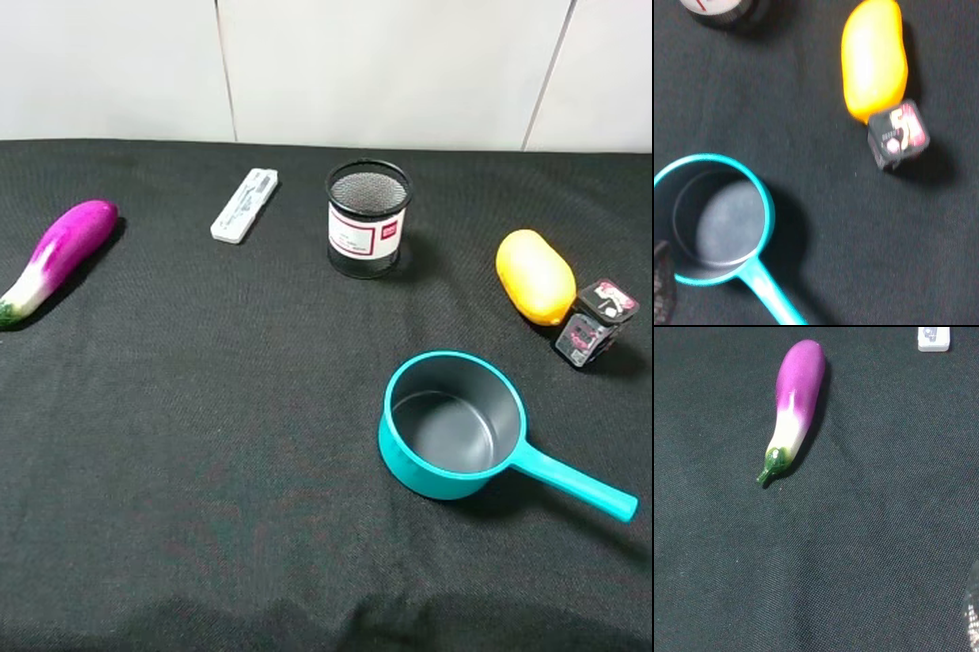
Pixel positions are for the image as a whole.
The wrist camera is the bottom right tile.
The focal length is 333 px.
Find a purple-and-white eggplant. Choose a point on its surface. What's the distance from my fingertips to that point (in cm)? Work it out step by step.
Where the fingertips would meet: at (806, 594), depth ≈ 10.2 cm
Purple-and-white eggplant: at (796, 394), depth ≈ 37.3 cm
Ahead = object depth - fingertip depth = 37.3 - 10.2 = 27.1 cm
Right of the fingertips ≈ 0.7 cm
Down from the fingertips ≈ -12.6 cm
Straight-line distance = √(ahead² + right² + down²) = √(27.1² + 0.7² + (-12.6)²) = 29.9 cm
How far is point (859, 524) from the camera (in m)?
0.326
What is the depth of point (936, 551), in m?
0.306
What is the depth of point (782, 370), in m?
0.396
